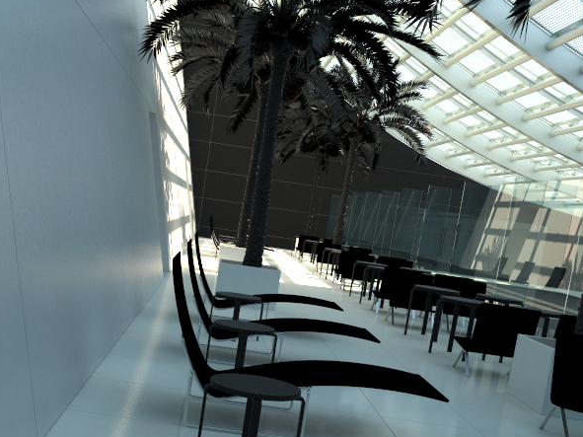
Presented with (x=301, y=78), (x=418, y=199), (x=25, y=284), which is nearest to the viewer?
(x=25, y=284)

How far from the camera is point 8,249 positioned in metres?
4.67

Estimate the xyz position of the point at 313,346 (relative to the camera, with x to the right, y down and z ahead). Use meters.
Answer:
(0.27, 1.57, 10.51)

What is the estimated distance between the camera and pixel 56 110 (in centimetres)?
658

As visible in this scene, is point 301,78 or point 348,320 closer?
point 348,320

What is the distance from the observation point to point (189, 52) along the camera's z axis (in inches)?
744

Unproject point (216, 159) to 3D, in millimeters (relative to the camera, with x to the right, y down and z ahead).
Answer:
(-3363, -2602, 38830)

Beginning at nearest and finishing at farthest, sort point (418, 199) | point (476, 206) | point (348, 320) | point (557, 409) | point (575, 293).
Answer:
point (557, 409) < point (575, 293) < point (348, 320) < point (476, 206) < point (418, 199)

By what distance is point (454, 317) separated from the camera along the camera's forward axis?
12.0 meters

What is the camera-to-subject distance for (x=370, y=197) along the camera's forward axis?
2824 centimetres

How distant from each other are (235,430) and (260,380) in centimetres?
76

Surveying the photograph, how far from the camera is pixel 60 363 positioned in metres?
5.76

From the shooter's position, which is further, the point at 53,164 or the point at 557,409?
the point at 557,409

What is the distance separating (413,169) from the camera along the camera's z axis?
130ft

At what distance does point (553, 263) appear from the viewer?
13210 millimetres

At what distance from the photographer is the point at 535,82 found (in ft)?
78.3

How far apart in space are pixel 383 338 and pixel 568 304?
8.35 feet

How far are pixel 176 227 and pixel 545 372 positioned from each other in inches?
578

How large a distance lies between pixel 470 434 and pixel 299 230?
106 feet

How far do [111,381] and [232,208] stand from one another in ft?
105

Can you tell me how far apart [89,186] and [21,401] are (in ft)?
11.6

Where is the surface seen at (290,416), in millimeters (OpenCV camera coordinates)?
(-4, 1545, 6607)

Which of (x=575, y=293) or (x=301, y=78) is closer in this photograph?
(x=575, y=293)
